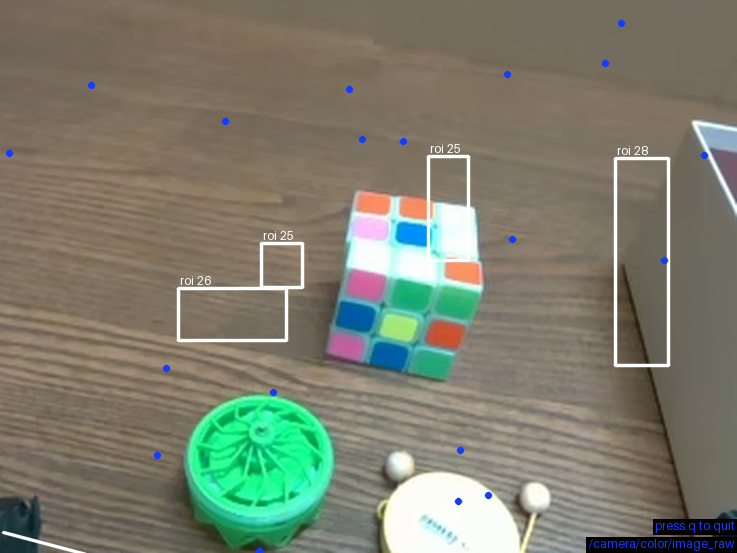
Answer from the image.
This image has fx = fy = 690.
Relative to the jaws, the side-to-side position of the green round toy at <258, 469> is 0.04 m to the left.
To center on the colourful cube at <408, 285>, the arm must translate right.
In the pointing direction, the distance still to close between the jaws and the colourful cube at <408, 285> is 0.18 m.
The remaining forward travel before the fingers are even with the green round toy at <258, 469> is 0.12 m.
